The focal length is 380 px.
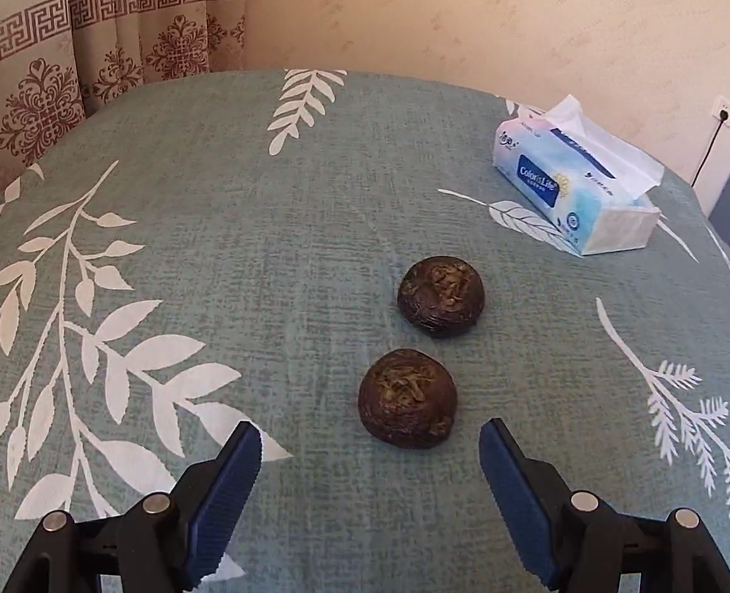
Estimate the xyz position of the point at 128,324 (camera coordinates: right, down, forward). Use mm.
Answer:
(-115, 12, 160)

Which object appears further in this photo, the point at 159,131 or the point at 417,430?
the point at 159,131

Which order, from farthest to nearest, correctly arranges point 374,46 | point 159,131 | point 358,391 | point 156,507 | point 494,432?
point 374,46 → point 159,131 → point 358,391 → point 494,432 → point 156,507

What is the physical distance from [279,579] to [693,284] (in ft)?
1.18

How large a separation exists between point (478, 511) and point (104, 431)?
0.15 meters

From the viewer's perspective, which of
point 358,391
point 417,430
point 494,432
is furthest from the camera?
point 358,391

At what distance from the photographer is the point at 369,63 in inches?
33.78

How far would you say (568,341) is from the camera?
18.4 centimetres

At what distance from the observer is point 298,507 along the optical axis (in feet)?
0.39

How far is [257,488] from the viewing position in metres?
0.12

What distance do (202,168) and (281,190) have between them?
7.1 centimetres

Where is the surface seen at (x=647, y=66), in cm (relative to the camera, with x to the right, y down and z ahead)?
(81.9, -70.3, 73.8)

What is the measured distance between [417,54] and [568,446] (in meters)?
0.98

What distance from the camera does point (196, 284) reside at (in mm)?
182

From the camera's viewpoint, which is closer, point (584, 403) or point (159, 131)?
point (584, 403)

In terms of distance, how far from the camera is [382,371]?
0.14m

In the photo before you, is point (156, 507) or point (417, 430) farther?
point (417, 430)

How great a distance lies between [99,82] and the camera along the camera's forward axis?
1.156 feet

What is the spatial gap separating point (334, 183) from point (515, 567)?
0.793 ft

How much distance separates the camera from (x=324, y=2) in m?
0.74

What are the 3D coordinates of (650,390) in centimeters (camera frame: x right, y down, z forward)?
(16.0, 4.9, 16.6)

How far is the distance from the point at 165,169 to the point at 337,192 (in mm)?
138

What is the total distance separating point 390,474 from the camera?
131 mm
